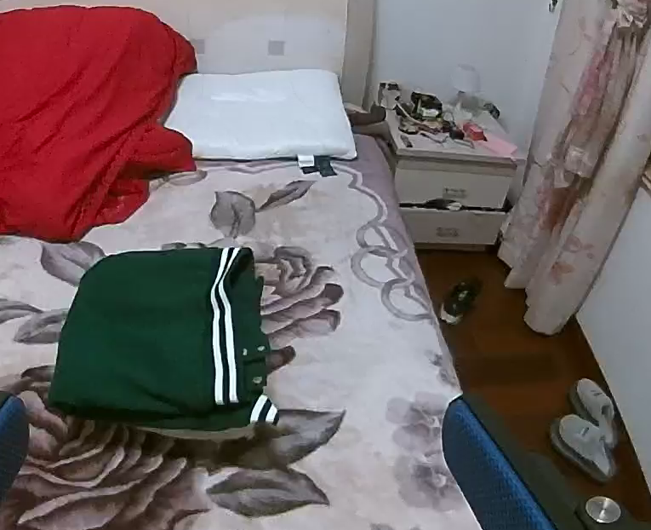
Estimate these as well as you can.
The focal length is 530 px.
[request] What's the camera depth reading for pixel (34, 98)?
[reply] Depth: 123.1 centimetres.
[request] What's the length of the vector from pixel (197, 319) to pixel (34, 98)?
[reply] About 86.2 centimetres, straight-line.
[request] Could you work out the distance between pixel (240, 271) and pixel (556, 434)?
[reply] It comes to 131.4 centimetres.
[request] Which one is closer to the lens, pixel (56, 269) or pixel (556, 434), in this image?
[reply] Should be pixel (56, 269).
